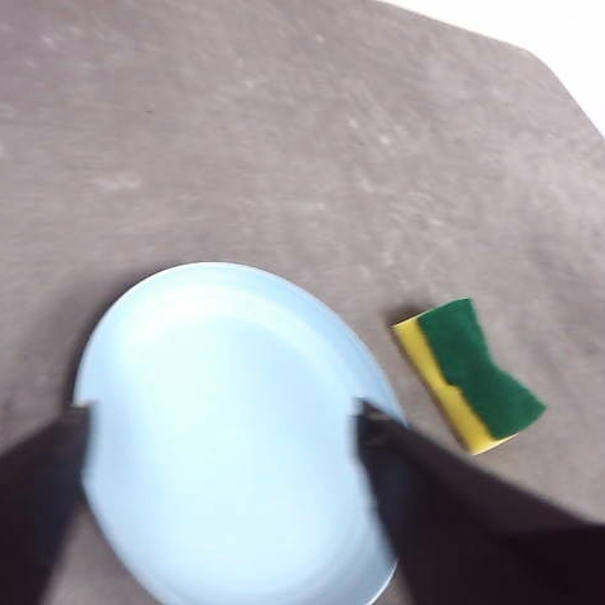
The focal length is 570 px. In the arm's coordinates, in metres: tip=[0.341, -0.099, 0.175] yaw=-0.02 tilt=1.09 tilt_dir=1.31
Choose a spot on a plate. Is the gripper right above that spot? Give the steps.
Plate: at (236, 427)
Where the gripper would land: (67, 581)
Gap right in the picture ≈ 0.079 m
Gap up in the picture ≈ 0.086 m
Picture right, in the arm's axes = (cos(yaw), sin(yaw)) = (cos(-0.02), sin(-0.02)) = (1.000, -0.020)
Picture up, in the arm's axes = (-sin(yaw), cos(yaw)) = (0.020, 1.000)
Move = gap right × picture right + gap up × picture up = 0.079 × (1.000, -0.020) + 0.086 × (0.020, 1.000) = (0.081, 0.084) m
New position = tip + move = (0.341, -0.099) + (0.081, 0.084) = (0.422, -0.015) m
Distance to move = √(0.081² + 0.084²) = 0.117 m
Lined up (within 0.02 m)? 0.117 ≥ 0.02, so no
